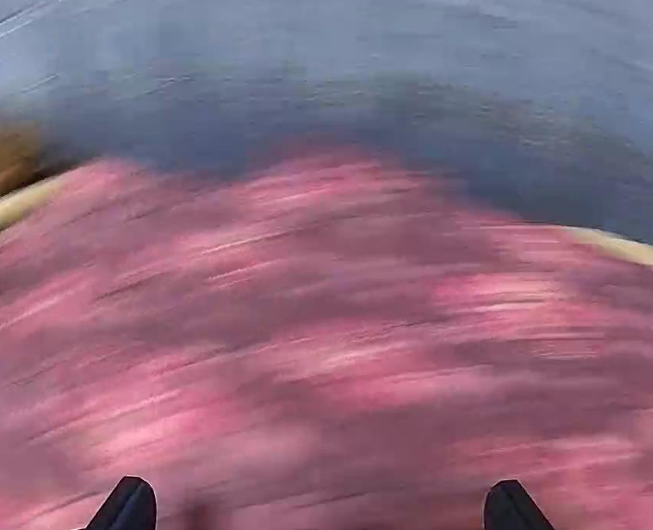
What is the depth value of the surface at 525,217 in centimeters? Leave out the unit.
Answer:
31.6
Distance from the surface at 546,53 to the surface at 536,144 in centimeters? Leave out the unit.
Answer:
6.5
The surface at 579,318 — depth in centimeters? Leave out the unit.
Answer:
19.8
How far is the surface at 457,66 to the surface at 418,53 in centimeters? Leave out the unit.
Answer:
2.7
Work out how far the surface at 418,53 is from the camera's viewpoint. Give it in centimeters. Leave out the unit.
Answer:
29.4
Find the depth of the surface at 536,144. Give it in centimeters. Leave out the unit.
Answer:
29.5
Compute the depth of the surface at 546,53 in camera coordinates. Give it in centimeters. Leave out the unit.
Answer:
27.5
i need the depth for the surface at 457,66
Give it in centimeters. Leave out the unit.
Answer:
29.2
